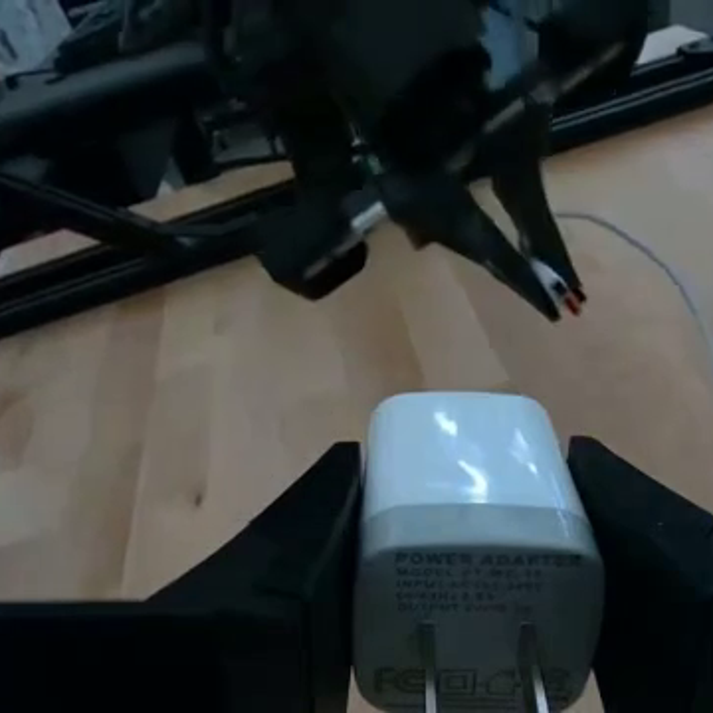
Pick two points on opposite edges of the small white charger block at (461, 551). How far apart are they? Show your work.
Actual size ~ 2.8 cm
Edges: (361, 549), (599, 555)
Size in the image = sqrt((599 - 361)**2 + (555 - 549)**2) = 238 px
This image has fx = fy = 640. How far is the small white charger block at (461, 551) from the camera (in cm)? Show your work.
Distance from the camera = focal length * actual size / size in the image = 640 * 2.8 / 238 = 7.5 cm
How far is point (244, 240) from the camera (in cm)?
51.9
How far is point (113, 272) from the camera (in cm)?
52.1
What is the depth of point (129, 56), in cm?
76.8
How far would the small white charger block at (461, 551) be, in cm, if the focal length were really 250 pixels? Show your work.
Distance from the camera = focal length * actual size / size in the image = 250 * 2.8 / 238 = 2.9 cm
